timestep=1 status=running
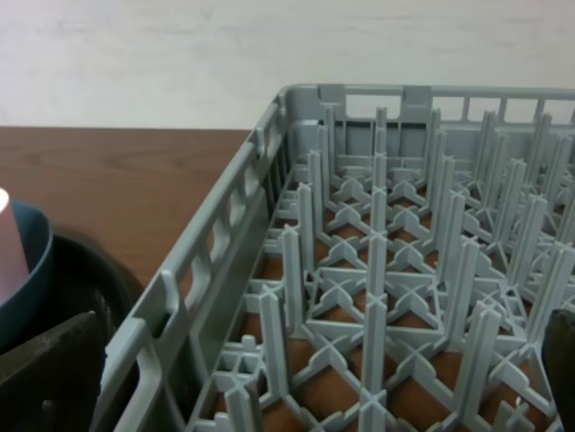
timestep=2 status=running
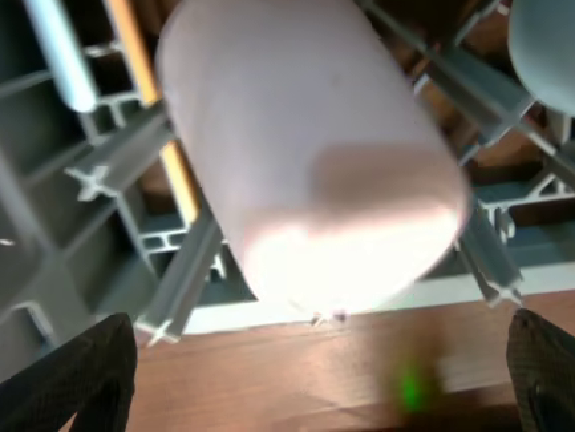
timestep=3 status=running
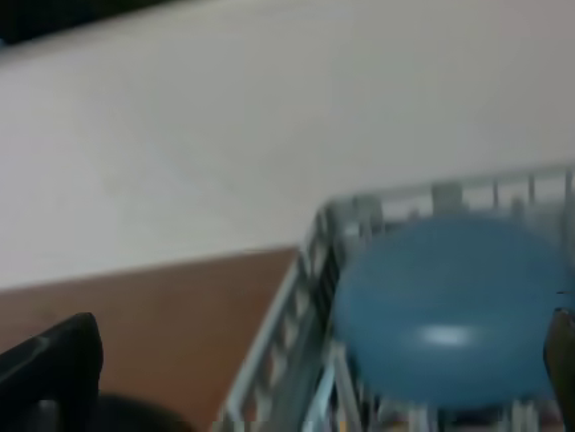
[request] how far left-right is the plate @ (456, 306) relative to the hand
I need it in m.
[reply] 0.083 m to the right or so.
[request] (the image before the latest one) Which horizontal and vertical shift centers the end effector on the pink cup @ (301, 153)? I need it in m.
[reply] Jog 0.005 m to the left and 0.040 m up.
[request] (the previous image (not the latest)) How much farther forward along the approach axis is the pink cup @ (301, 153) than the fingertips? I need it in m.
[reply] Estimated 0.016 m.
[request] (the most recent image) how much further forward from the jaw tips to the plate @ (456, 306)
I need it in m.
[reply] The plate @ (456, 306): 0.150 m.
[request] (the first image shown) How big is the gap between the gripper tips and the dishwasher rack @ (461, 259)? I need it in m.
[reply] Something like 0.199 m.
